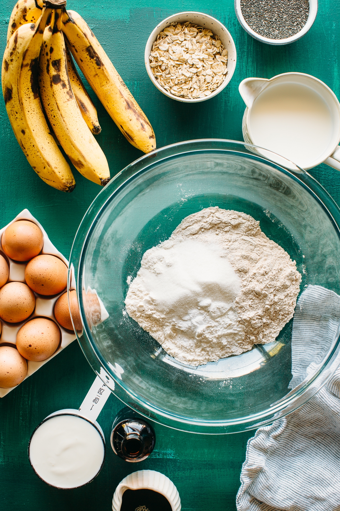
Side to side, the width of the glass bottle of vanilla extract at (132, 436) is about 4.5 centimeters.
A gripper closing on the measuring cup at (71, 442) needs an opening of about 7.7 centimeters.
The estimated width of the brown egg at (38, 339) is 4.6 centimeters.
